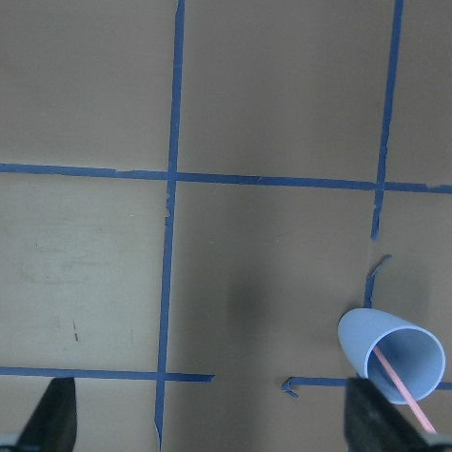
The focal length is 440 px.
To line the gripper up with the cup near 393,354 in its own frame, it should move 23.7 centimetres to the right and 11.8 centimetres down.
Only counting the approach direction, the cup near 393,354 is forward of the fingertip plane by 32.6 centimetres.
